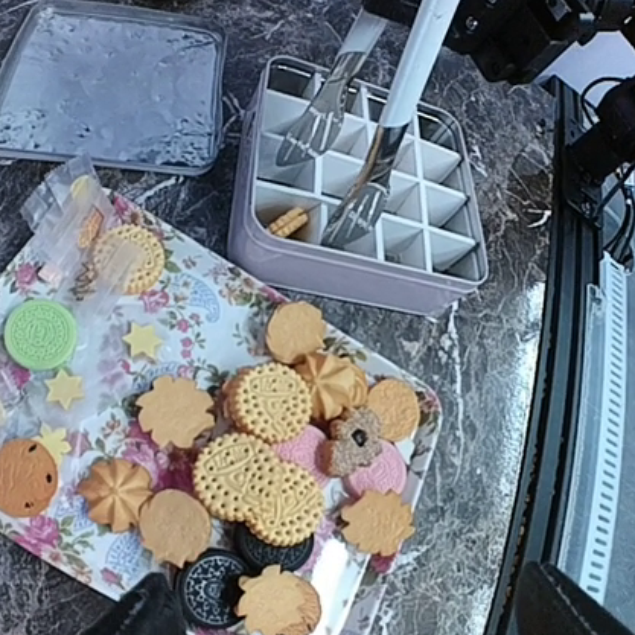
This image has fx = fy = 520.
Question: Which way would a fan aimed from the round tan cookie located at (x=297, y=328) at the green round cookie located at (x=40, y=326) push the air, left or right as seen by the camera?
Answer: left

Question: If the small orange-brown cookie located at (x=280, y=608) and the brown flower cookie located at (x=175, y=414) traded places in a tray, with the brown flower cookie located at (x=175, y=414) moving to where the small orange-brown cookie located at (x=280, y=608) is, which way in the image would the brown flower cookie located at (x=175, y=414) move, left or right?
Answer: right

Question: Which side of the small orange-brown cookie located at (x=280, y=608), left or right in the camera view, faces away from the brown flower cookie located at (x=175, y=414)?
Answer: right

Question: If the robot kept only the right half of the image, would the green round cookie located at (x=40, y=326) still be visible?
Answer: no

